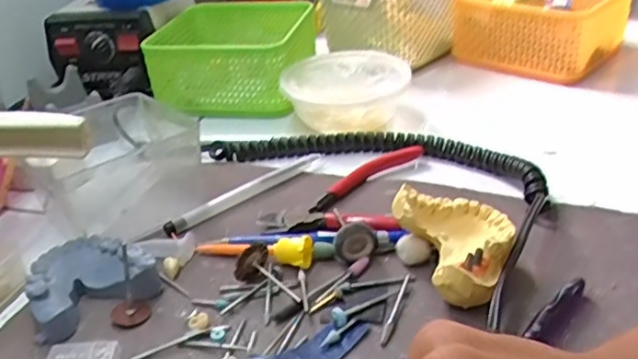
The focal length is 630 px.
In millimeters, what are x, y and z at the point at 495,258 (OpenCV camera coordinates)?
(89, 40, 320)

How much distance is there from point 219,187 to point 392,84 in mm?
161

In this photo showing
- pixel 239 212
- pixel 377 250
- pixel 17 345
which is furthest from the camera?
pixel 239 212

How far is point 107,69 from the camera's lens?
1.916ft

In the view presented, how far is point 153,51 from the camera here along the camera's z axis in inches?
21.28

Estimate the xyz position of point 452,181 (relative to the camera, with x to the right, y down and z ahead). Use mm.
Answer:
(97, 2, 457)

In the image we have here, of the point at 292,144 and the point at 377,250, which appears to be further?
the point at 292,144

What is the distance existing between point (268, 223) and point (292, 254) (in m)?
0.048

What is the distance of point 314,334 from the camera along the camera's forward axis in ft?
1.046

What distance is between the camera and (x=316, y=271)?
364 mm

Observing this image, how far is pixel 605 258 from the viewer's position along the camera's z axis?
35.1cm

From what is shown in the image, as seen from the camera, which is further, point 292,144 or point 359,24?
point 359,24

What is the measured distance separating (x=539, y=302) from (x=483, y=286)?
40 millimetres

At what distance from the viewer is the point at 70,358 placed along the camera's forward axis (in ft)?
1.013

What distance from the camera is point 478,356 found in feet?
0.532

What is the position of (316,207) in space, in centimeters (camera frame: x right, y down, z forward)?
(-0.1, 1.8, 40.6)

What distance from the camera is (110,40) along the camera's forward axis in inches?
22.37

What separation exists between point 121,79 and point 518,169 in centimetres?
35.2

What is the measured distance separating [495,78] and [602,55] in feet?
0.348

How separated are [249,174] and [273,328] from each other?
0.538 ft

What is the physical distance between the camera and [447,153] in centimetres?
45.9

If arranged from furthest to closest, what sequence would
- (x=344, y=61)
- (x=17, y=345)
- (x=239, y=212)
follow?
1. (x=344, y=61)
2. (x=239, y=212)
3. (x=17, y=345)

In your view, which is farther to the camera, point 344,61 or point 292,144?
point 344,61
